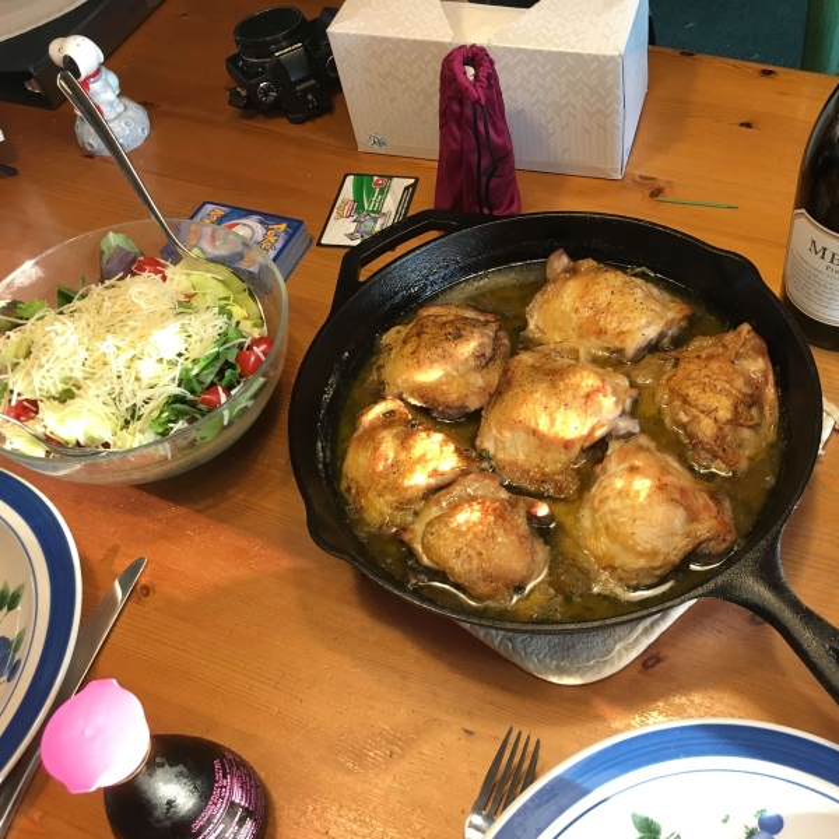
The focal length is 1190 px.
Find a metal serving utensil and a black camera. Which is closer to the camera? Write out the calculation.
Metal serving utensil: pixel (139, 185), depth: about 87.3 cm
Black camera: pixel (284, 63), depth: about 102.3 cm
Depths: 87.3 < 102.3
Closer to the camera: metal serving utensil
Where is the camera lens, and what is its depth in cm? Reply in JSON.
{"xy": [269, 32], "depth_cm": 101.4}
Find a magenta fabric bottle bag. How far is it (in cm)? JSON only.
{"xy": [474, 139], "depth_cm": 87.3}
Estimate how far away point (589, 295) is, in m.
0.805
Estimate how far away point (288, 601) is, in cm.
79.3
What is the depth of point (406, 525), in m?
0.771
